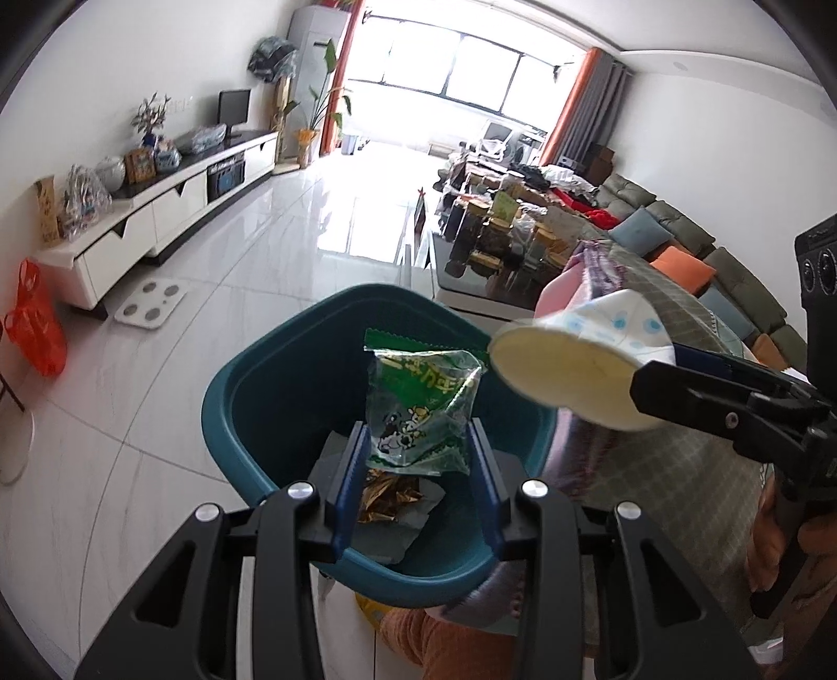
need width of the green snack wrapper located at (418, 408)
approximately 4.2 cm
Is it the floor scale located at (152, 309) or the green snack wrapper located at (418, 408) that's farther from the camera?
the floor scale
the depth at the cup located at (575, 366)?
approximately 10.7 cm
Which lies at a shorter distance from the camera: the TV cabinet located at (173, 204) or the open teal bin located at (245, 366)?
the open teal bin
